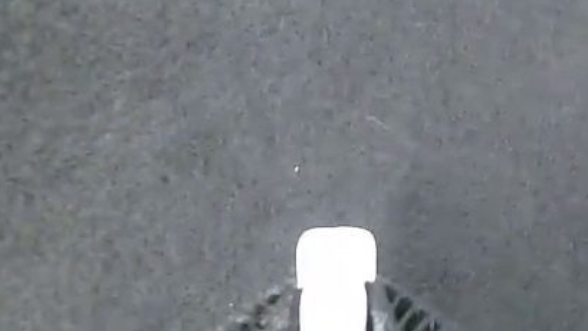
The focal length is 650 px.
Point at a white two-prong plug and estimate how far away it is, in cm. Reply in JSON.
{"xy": [335, 292], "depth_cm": 12.2}
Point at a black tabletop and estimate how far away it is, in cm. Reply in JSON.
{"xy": [141, 55], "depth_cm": 16.3}
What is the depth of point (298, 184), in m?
0.17
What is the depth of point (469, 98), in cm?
17.1
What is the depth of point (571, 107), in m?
0.17
